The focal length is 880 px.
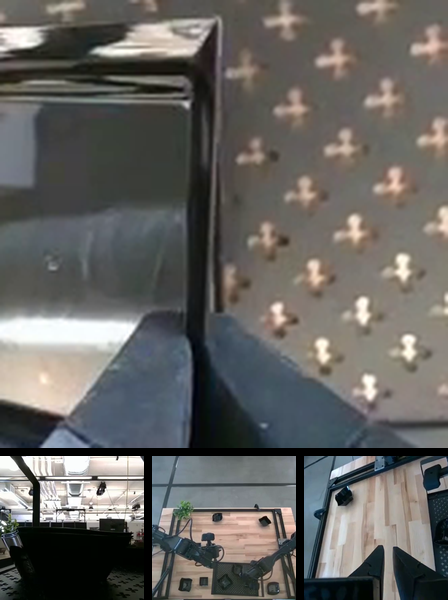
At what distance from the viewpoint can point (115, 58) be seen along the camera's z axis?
0.10 m

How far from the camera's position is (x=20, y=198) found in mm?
129

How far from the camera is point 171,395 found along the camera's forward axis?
82 millimetres

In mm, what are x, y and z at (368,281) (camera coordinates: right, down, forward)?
(26, 11, 168)

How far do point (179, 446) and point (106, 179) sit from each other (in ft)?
0.20

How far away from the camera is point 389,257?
16.6 centimetres

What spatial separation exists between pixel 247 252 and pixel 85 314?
0.05 meters

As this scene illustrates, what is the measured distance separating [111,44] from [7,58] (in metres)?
0.02

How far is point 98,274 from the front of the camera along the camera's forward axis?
5.04 inches

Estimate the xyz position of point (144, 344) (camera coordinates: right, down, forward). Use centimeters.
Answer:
(-0.9, 1.3, 9.5)

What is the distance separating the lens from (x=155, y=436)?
0.241 ft

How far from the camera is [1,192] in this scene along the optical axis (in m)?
0.13

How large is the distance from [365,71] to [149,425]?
9.8 cm

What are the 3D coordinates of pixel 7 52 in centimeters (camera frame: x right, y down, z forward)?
(-2.8, -2.2, 10.8)

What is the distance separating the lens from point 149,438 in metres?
0.07

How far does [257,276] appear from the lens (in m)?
0.17

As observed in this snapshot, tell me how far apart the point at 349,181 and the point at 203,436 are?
80 mm
